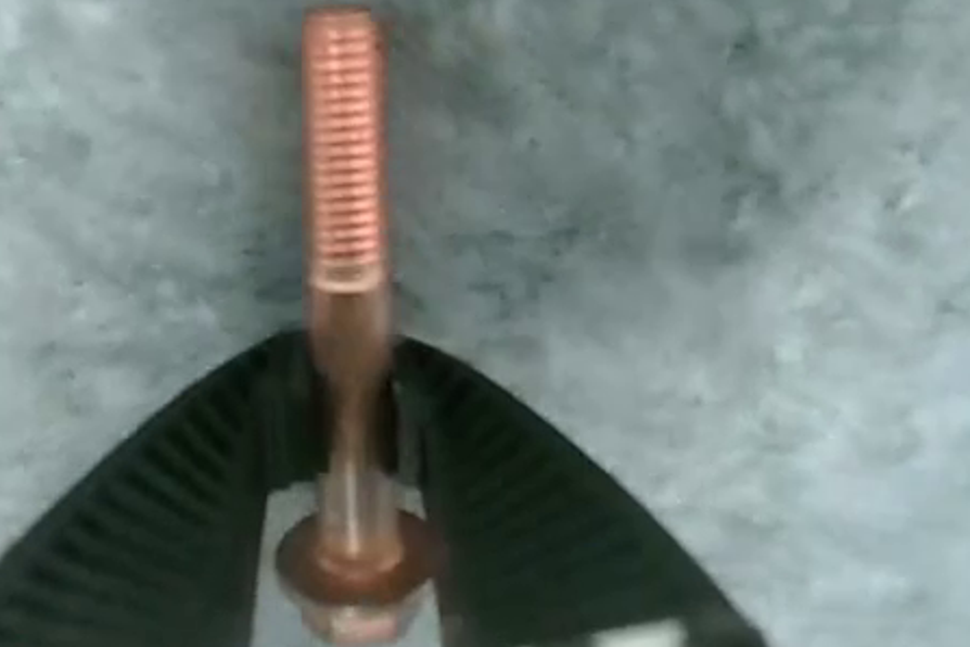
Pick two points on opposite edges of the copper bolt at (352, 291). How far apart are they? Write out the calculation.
Physical size ≈ 7.4 cm
Edges: (352, 9), (352, 641)
Size in pixels = 641 − 9 = 632 px
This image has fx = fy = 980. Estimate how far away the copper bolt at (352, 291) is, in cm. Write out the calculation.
Depth = focal length × physical size / size in pixels = 980 × 7.4 / 632 = 11.5 cm
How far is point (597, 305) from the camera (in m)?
0.123
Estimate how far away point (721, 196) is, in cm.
11.6
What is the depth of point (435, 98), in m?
0.112
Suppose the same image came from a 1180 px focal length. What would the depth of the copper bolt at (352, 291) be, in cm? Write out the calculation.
Depth = focal length × physical size / size in pixels = 1180 × 7.4 / 632 = 13.8 cm
